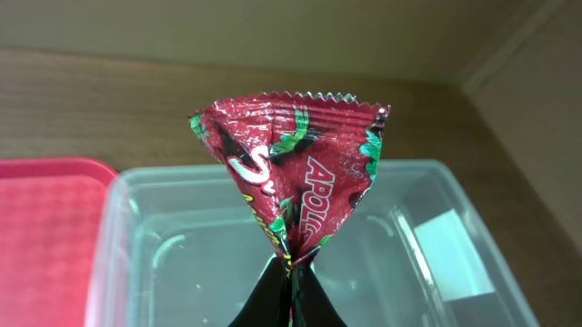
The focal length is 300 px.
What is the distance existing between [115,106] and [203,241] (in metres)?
0.202

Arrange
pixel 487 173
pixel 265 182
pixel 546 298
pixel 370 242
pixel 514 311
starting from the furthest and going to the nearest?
1. pixel 487 173
2. pixel 546 298
3. pixel 370 242
4. pixel 514 311
5. pixel 265 182

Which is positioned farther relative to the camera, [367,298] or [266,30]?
[266,30]

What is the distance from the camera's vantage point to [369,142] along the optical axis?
0.297 feet

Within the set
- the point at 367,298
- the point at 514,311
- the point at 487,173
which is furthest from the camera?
the point at 487,173

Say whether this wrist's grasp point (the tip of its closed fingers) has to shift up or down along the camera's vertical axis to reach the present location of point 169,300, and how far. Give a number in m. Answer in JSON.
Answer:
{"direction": "down", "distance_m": 0.086}

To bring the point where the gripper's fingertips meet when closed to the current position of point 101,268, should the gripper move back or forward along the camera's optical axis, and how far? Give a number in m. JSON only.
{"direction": "forward", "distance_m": 0.077}

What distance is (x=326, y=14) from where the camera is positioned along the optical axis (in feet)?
1.377

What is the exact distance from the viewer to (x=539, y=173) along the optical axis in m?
0.479

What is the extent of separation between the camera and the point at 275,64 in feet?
1.561

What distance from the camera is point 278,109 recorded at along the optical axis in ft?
0.295

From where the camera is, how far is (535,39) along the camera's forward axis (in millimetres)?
469

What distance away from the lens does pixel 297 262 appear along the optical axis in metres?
0.082

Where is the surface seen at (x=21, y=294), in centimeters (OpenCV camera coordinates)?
(-21.2, 10.5, 23.3)

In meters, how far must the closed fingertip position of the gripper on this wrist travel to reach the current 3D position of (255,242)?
0.220

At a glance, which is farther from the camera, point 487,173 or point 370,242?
point 487,173

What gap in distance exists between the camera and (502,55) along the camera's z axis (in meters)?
0.516

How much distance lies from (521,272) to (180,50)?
1.832ft

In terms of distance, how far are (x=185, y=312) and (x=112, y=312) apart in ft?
0.323

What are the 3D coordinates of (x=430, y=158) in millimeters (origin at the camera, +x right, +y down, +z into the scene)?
(225, -7, 465)

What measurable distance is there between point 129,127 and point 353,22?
34.4 centimetres

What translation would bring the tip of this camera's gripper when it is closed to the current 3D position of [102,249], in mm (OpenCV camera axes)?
(-113, 18, 84)

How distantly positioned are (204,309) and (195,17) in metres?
0.343

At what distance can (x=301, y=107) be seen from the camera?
3.56 inches

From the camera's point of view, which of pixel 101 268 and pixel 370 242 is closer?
pixel 101 268

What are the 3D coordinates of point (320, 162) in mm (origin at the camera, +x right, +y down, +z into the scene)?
(10, 0, 88)

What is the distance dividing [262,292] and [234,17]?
0.399 metres
